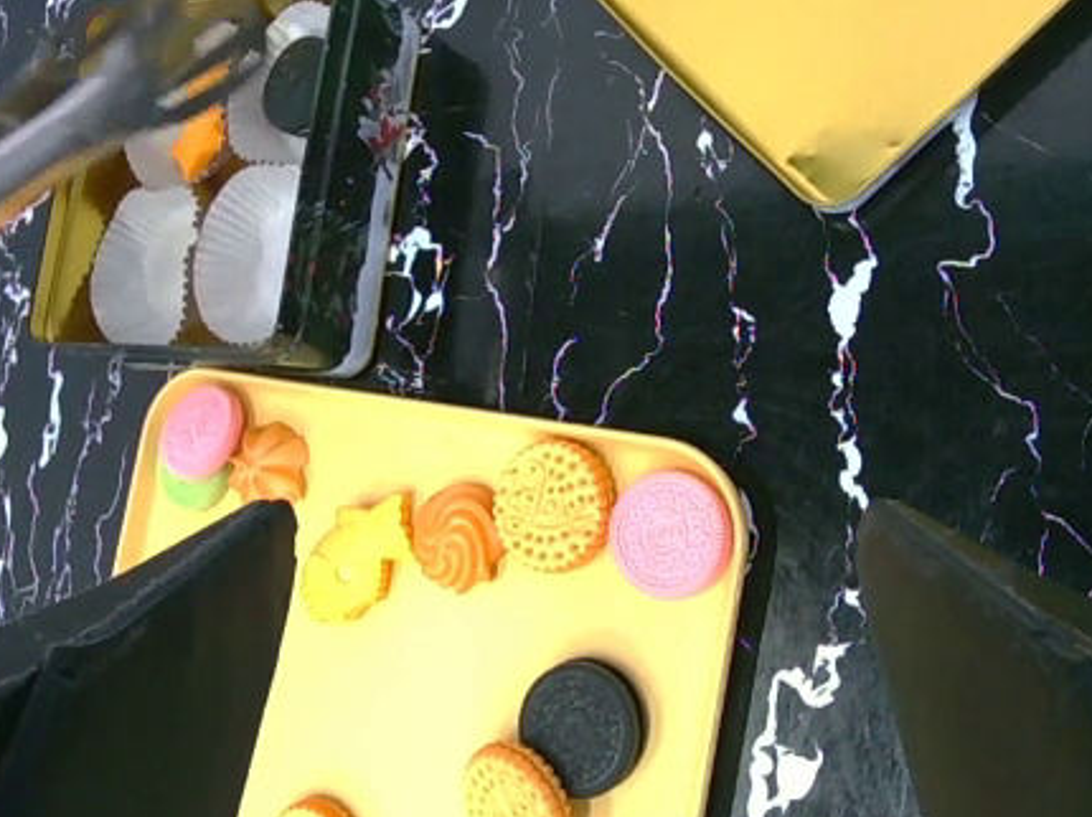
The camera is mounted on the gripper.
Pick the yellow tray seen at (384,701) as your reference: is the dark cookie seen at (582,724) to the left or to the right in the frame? right
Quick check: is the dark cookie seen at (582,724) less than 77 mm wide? Yes.
